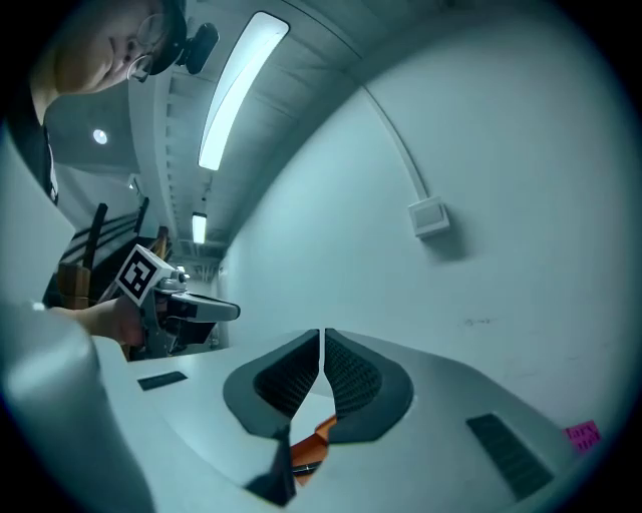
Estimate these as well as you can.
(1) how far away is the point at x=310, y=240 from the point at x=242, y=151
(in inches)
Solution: 54.5
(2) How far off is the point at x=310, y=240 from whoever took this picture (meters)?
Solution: 0.737
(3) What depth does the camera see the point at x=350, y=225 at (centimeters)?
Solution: 55.9
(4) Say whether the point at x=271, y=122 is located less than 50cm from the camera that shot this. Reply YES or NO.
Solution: NO
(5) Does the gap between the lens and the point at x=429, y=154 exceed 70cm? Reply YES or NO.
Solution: NO
